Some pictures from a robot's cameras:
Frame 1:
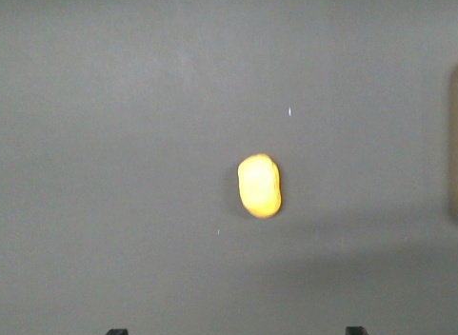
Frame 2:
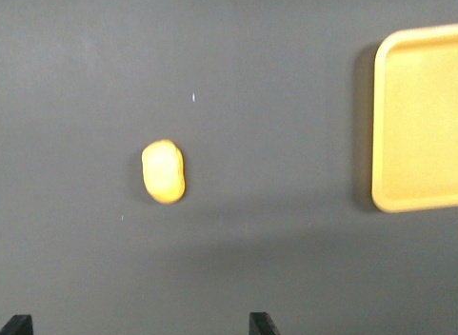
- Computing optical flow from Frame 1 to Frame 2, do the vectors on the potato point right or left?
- Left
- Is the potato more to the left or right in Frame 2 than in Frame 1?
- Left
